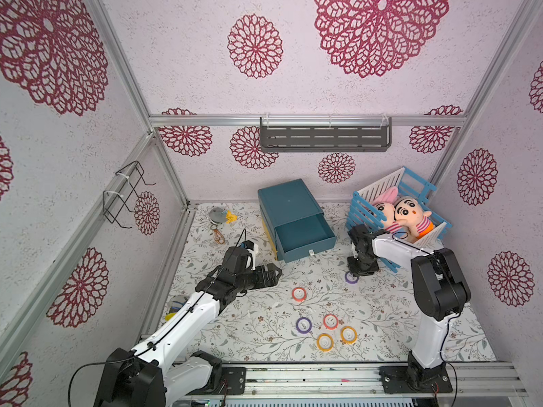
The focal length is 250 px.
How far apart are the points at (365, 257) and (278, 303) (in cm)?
35.7
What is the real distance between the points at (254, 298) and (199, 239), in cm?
37.6
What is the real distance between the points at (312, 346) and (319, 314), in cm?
11.1
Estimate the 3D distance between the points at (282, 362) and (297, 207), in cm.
51.4
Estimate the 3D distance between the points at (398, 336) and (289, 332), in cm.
36.6
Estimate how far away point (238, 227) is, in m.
1.148
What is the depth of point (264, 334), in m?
0.847
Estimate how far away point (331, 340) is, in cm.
82.8
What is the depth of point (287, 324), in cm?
87.0
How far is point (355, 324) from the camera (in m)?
0.867
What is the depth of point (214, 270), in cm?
65.5
